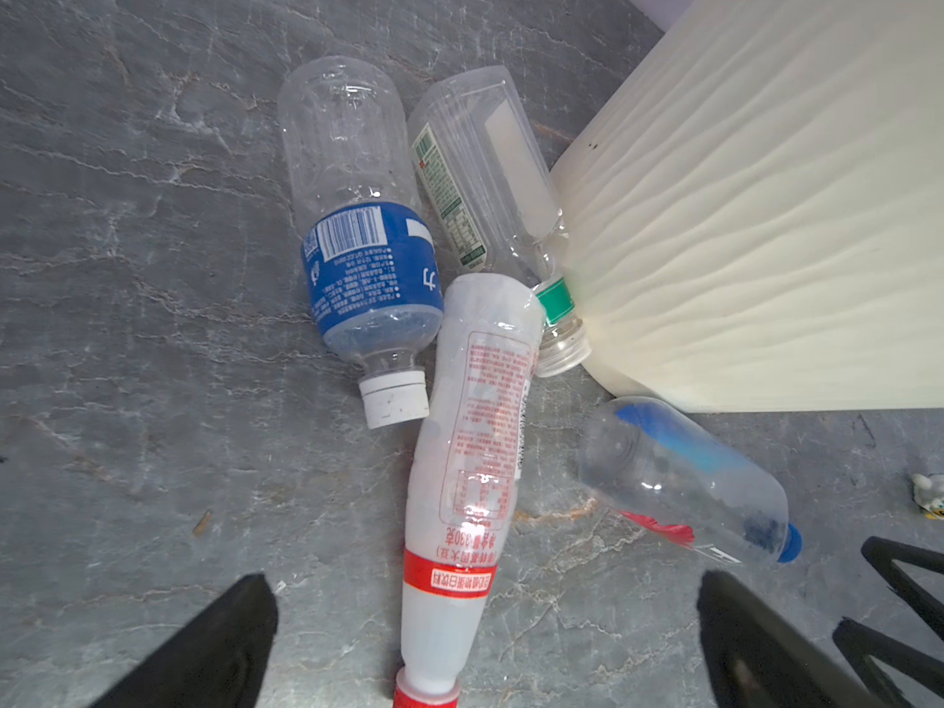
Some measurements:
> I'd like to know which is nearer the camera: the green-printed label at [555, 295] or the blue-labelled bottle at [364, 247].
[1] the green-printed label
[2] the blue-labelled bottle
2
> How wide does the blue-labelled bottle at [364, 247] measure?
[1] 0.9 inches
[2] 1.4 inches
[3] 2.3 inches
3
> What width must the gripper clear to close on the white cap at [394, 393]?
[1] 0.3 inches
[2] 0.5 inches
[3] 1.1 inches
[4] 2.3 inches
3
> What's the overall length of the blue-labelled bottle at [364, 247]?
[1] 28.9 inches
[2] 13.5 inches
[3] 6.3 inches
3
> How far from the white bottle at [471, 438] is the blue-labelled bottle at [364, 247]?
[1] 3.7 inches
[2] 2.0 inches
1
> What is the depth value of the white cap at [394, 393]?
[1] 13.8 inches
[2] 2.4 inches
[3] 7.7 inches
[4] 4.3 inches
3
